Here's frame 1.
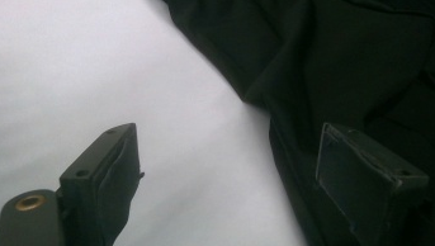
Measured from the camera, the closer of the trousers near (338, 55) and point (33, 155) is point (33, 155).
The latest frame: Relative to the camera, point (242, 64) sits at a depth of 8.1 in.
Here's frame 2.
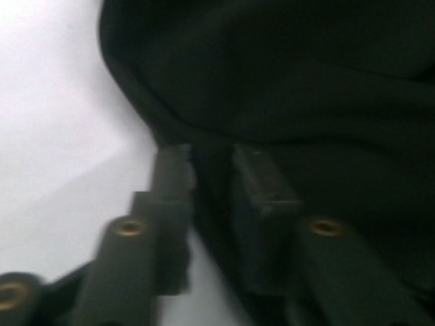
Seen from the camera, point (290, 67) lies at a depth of 4.9 in.
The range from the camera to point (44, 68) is 4.7 in.
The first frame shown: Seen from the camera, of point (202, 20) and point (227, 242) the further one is point (202, 20).
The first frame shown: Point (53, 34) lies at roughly 7.7 in from the camera.
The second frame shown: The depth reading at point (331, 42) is 5.1 in.
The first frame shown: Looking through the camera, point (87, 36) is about 7.9 in away.
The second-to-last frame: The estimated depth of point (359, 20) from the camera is 10.2 in.
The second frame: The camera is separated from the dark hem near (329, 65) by 5.1 in.
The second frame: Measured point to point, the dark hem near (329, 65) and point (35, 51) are 4.3 in apart.
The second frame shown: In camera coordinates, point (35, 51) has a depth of 4.7 in.
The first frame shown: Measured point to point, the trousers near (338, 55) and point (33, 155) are 9.1 in apart.
